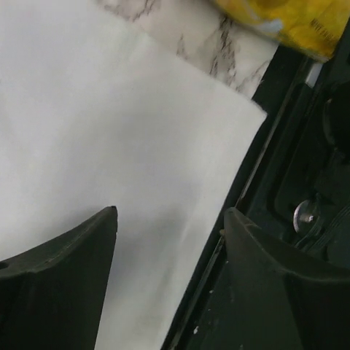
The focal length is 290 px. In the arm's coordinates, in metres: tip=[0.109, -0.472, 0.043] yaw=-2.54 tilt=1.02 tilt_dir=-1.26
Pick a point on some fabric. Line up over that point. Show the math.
Fabric: at (93, 131)
Spot straight below the gripper: (153, 212)
Error right in the image ≈ -0.037 m
Error up in the image ≈ 0.045 m
Image right, in the arm's axes = (cos(yaw), sin(yaw)) = (cos(-2.54), sin(-2.54)) = (-0.824, -0.566)
Image up, in the arm's axes = (-sin(yaw), cos(yaw)) = (0.566, -0.824)
Move = error right × image right + error up × image up = -0.037 × (-0.824, -0.566) + 0.045 × (0.566, -0.824) = (0.056, -0.016) m
New position = tip + move = (0.109, -0.472) + (0.056, -0.016) = (0.165, -0.488) m
Length of the move = √(0.056² + (-0.016)²) = 0.058 m
Lined up before the move (within 0.02 m)? 0.058 ≥ 0.02, so no
